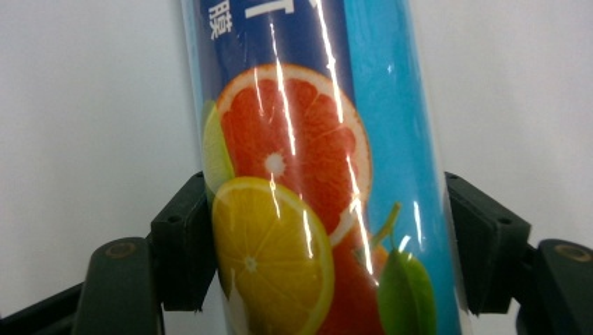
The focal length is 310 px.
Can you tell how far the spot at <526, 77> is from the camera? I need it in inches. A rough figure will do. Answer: Roughly 5in.
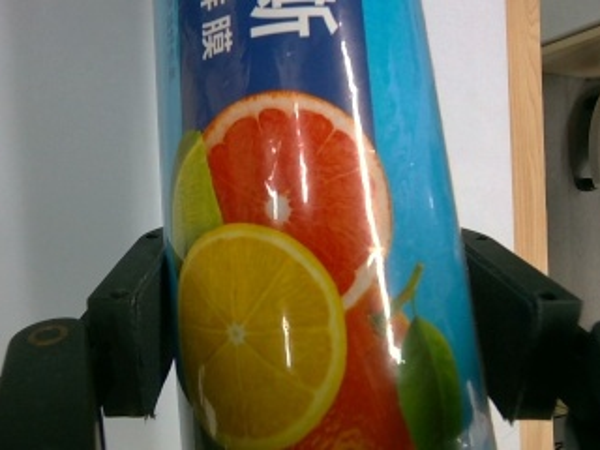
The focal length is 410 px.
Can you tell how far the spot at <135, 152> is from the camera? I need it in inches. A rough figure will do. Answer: Roughly 8in.
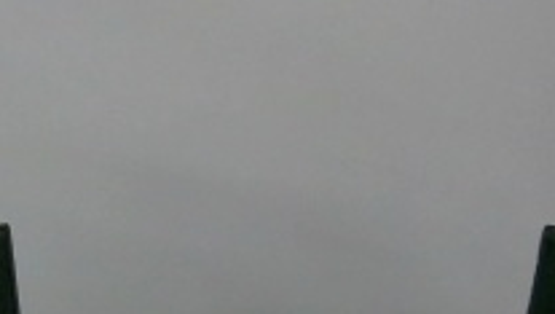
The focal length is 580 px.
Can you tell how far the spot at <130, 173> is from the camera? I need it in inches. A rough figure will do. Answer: Roughly 8in.
